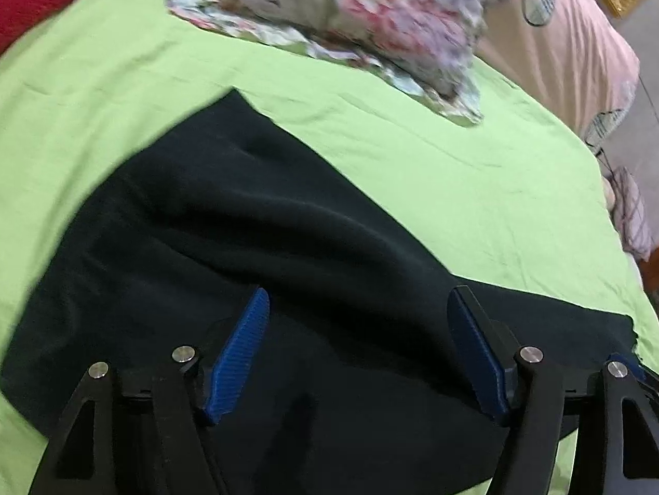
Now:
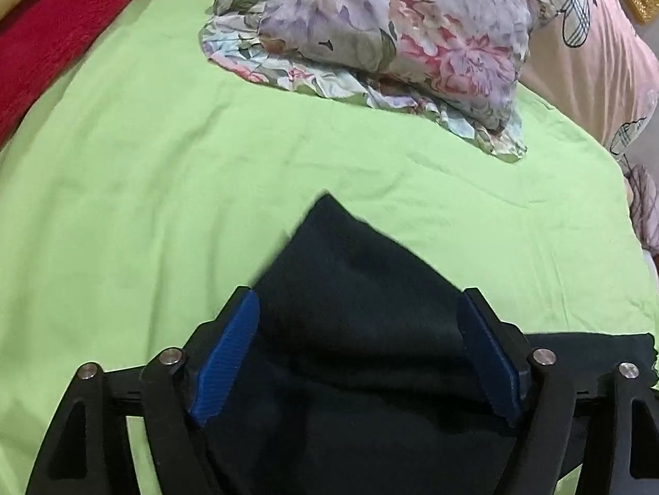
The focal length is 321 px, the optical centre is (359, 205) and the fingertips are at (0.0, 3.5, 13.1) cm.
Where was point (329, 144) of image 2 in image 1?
[261, 77]
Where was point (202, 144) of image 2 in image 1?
[147, 66]
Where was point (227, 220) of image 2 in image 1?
[153, 121]
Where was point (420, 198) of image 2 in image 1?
[349, 132]
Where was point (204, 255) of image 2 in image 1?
[127, 143]
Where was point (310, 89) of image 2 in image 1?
[254, 37]
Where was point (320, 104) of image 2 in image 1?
[261, 48]
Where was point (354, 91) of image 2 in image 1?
[296, 41]
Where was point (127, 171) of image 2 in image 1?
[82, 81]
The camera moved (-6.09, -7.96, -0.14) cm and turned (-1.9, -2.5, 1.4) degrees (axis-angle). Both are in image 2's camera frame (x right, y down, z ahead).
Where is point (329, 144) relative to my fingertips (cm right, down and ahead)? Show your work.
Match in image 1: (261, 77)
Lens distortion: too large to triangulate
Depth ~ 29.6 cm
Right of the camera = (x - centre x) * depth / focal length = (329 - 359) * 29.6 / 321 = -2.8 cm
Down from the camera = (y - centre y) * depth / focal length = (144 - 205) * 29.6 / 321 = -5.6 cm
From the fingertips = (right, down, depth) - fingertips = (-2.8, -5.6, 29.6) - (0.0, 3.5, 13.1) = (-2.8, -9.1, 16.5) cm
If I closed now, would that point be between the fingertips? no
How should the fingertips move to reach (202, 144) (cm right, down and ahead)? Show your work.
Match in image 1: (147, 66)
Lens distortion: too large to triangulate
Depth ~ 22.9 cm
Right of the camera ~ -12.5 cm
Down from the camera ~ -4.8 cm
From the fingertips = (right, down, depth) - fingertips = (-12.5, -4.8, 22.9) - (0.0, 3.5, 13.1) = (-12.5, -8.3, 9.8) cm
If I closed now, would that point be between the fingertips? no
